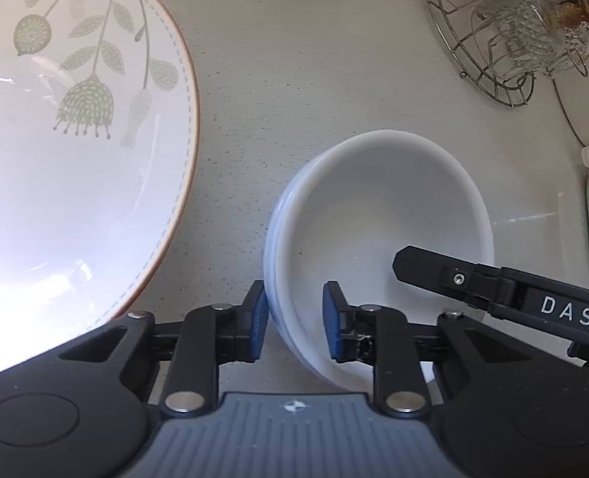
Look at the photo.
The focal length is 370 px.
Of the surface at 80,306 and the surface at 469,184, the lower depth value goes to the surface at 80,306.
Of the large leaf-patterned plate at 21,138 and the surface at 577,53, the lower depth value goes to the large leaf-patterned plate at 21,138.
Of the surface at 409,291 and the surface at 56,407, the lower depth value goes to the surface at 56,407.
Of the surface at 132,212 and the surface at 504,222, the lower depth value goes to the surface at 132,212.
Measured point to point, the surface at 80,306 and the large leaf-patterned plate at 21,138 are 80 mm apart.
A straight line from the surface at 469,184 to the surface at 132,212 would be 158 mm long.
From the surface at 56,407 to the surface at 504,222 it is 328 mm.
